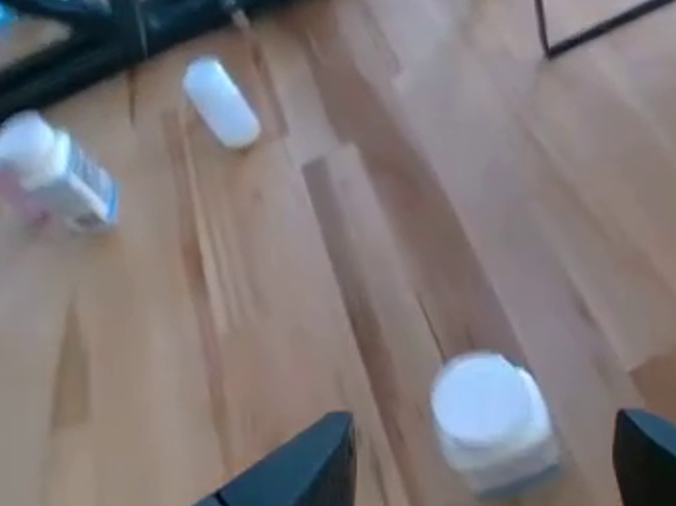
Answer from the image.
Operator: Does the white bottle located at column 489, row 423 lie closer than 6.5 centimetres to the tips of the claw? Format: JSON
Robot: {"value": false}
